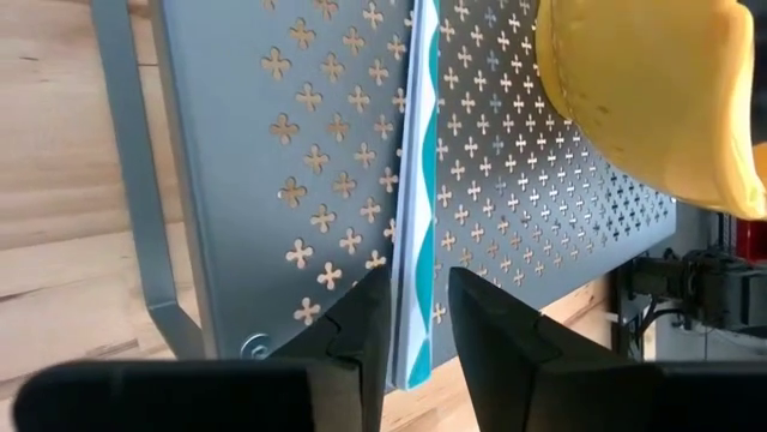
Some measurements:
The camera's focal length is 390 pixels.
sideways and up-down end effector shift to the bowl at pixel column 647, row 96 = Right 2 inches, up 2 inches.
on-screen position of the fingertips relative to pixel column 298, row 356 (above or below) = Above.
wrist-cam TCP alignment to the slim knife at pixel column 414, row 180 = Left 0 inches, up 1 inch.
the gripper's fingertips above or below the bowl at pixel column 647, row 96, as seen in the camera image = Below.
